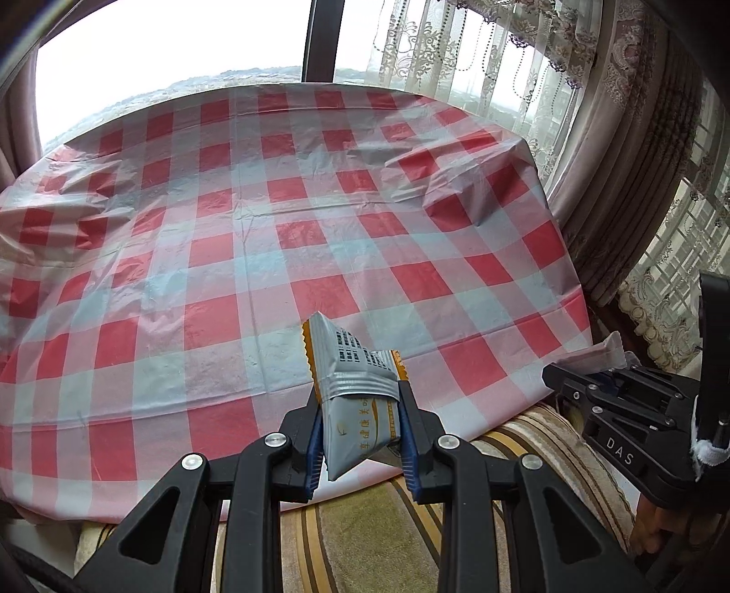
Operator: Quick one: depth of pixel (x=433, y=517)?
Robot: Approx. 12.7 centimetres
Operator: Quick one: depth of pixel (x=149, y=477)?
Robot: Approx. 14.3 centimetres
Operator: Quick one: depth of pixel (x=270, y=288)?
Robot: Approx. 27.5 centimetres
Operator: Quick one: depth of pixel (x=235, y=149)?
Robot: Approx. 39.1 centimetres
Operator: Quick one: depth of pixel (x=442, y=183)?
Robot: Approx. 39.9 centimetres
